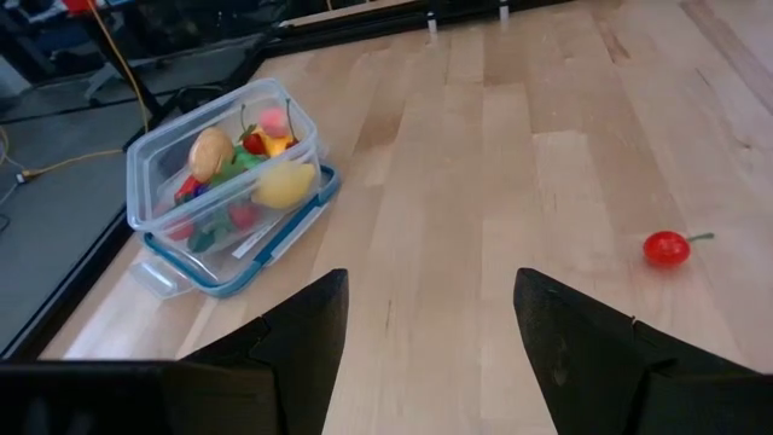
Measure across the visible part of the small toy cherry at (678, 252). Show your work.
Real span: about 1.9 cm
Opposite edges: (678, 233), (678, 264)
Apparent span = 264 - 233 = 31 px
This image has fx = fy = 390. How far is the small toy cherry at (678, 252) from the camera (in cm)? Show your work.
Depth = focal length * real span / apparent span = 390 * 1.9 / 31 = 23.9 cm
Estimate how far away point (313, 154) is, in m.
0.340
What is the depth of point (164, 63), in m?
3.441
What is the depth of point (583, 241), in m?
0.281
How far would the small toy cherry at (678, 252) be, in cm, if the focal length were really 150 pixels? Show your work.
Depth = focal length * real span / apparent span = 150 * 1.9 / 31 = 9.2 cm
